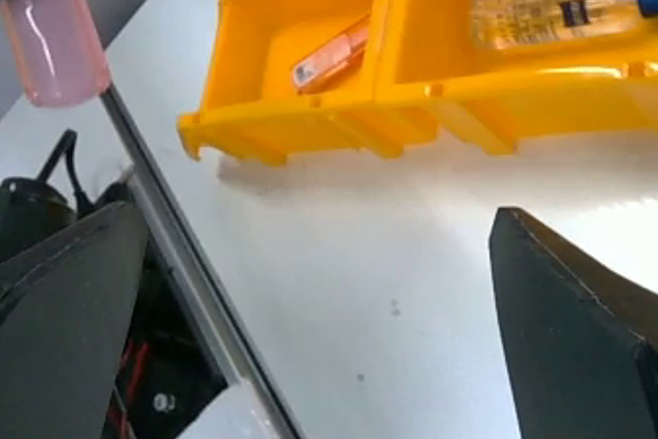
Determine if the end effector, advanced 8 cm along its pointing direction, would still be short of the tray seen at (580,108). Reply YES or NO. YES.
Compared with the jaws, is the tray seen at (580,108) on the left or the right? right
